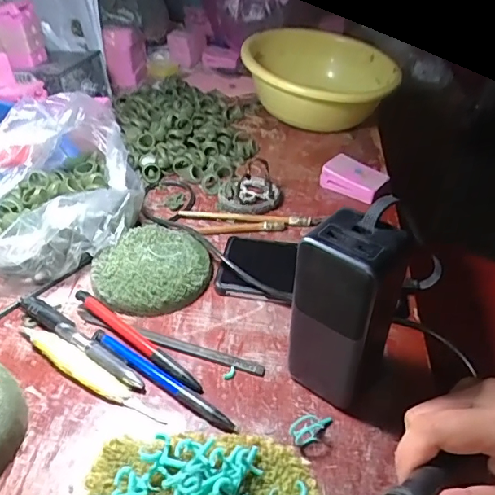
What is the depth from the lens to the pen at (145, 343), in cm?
38.1
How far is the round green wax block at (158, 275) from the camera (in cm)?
44.1
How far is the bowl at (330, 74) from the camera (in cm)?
75.8
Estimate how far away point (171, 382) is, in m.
0.350
